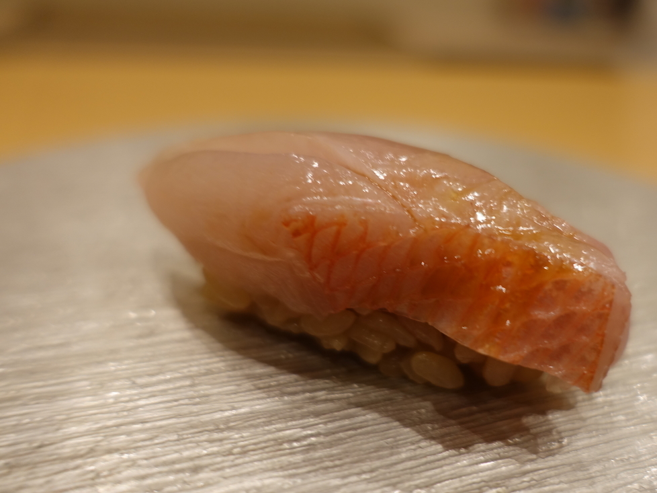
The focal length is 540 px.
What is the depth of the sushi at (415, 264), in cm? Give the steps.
Edge pixels: (142, 171), (628, 308)
True size ≈ 8.7 cm
Size in pixels = √((628 − 142)² + (308 − 171)²) = 505 px
Depth = focal length × true size / size in pixels = 540 × 8.7 / 505 = 9.3 cm
